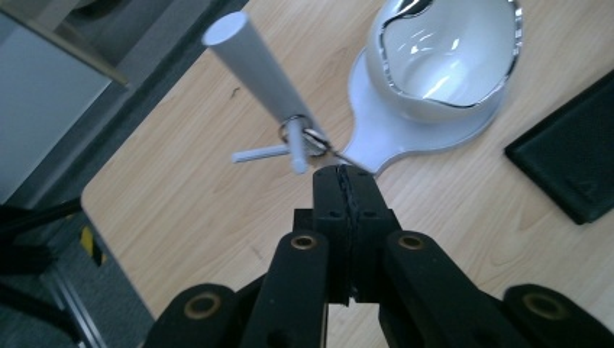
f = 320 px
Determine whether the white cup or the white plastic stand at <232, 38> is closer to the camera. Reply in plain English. Measured from the camera, the closer of the white cup and the white plastic stand at <232, 38> is the white plastic stand.
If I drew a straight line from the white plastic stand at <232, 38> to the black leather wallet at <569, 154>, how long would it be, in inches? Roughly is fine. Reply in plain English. The white plastic stand at <232, 38> and the black leather wallet at <569, 154> sit about 13 in from each other.
